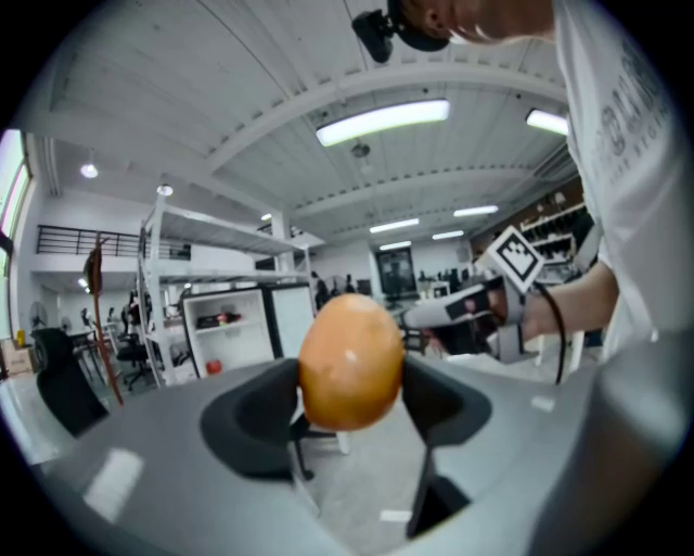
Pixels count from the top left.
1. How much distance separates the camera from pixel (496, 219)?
Roughly 4.11 m.
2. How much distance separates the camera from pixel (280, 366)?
Roughly 0.09 m.
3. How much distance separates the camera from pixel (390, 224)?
Roughly 3.80 m.
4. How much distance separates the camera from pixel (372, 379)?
Roughly 0.09 m.
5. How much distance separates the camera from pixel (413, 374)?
Roughly 0.09 m.
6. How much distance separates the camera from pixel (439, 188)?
Roughly 2.91 m.
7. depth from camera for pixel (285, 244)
Roughly 2.07 m.
